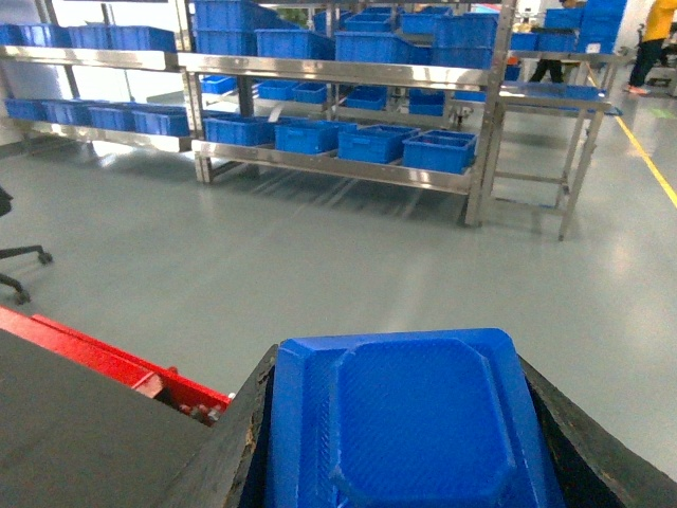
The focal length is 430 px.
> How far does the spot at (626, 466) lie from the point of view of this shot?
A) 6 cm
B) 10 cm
A
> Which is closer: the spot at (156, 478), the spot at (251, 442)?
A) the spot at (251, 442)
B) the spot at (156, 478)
A
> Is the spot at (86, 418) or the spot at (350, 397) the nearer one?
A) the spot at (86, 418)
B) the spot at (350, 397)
B
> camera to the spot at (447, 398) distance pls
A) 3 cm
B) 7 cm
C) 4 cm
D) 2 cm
B
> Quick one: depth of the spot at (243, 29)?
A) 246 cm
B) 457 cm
A
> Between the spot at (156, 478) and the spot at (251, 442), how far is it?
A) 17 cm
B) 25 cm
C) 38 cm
C
